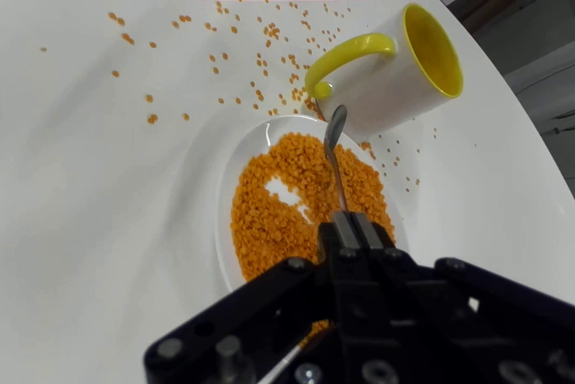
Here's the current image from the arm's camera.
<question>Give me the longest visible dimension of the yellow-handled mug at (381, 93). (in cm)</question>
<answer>12.4</answer>
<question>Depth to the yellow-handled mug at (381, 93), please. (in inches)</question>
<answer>11.2</answer>
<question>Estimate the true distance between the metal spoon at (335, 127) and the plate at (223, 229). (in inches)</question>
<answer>4.0</answer>
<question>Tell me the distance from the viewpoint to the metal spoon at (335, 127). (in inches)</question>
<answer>9.7</answer>
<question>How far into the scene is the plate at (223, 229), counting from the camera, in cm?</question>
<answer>21.6</answer>
